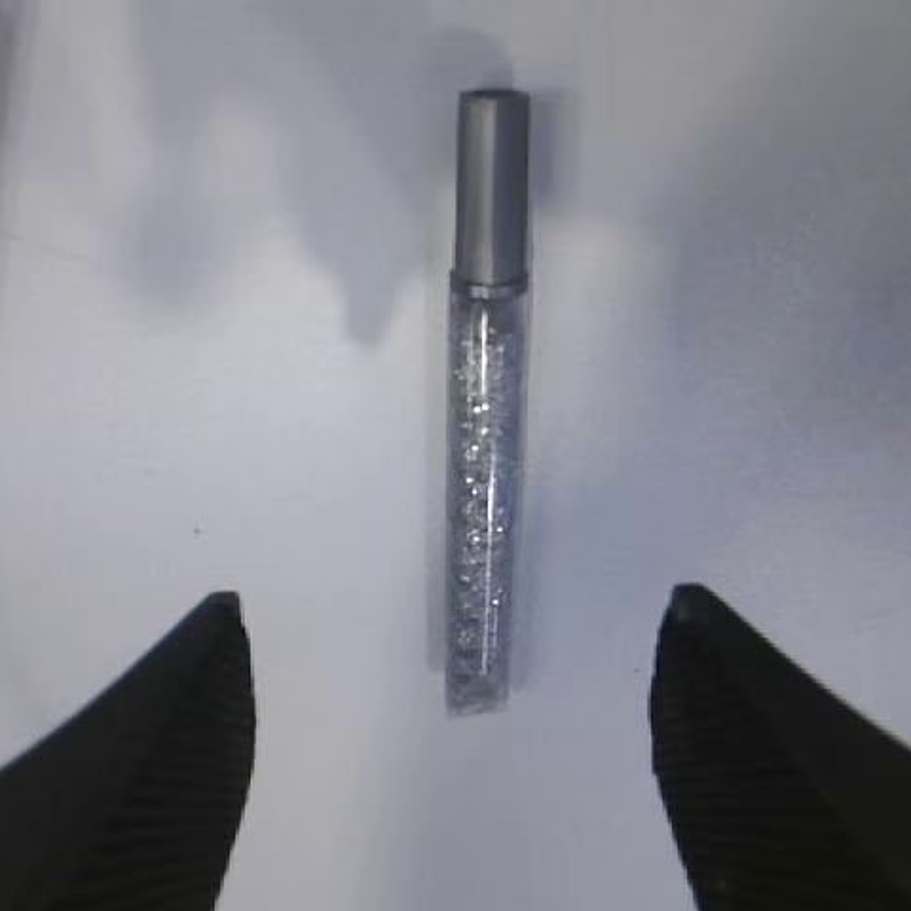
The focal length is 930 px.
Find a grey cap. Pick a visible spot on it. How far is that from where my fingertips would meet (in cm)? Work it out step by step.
Where the fingertips would meet: at (446, 614), depth ≈ 12.1 cm
Grey cap: at (492, 137), depth ≈ 14.8 cm
Forward = object depth − fingertip depth = 14.8 − 12.1 = 2.7 cm
Right of the fingertips ≈ 0.7 cm
Down from the fingertips ≈ -7.0 cm
Total distance = √(forward² + right² + down²) = √(2.7² + 0.7² + (-7.0)²) = 7.5 cm
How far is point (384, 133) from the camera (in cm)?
15.8
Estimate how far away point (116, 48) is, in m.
0.15
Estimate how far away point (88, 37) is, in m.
0.15
